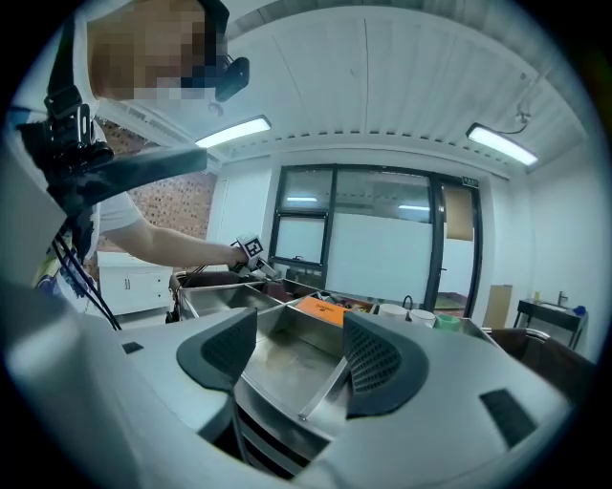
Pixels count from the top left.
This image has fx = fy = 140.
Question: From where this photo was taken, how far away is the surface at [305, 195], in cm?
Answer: Roughly 247cm from the viewpoint.

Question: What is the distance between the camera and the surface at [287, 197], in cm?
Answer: I'd say 257cm.

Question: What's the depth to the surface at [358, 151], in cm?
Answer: About 192cm.

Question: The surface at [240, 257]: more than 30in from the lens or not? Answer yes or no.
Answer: no

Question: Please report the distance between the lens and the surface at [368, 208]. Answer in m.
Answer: 2.16m or so.

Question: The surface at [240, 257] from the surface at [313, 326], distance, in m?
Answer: My estimate is 0.33m.

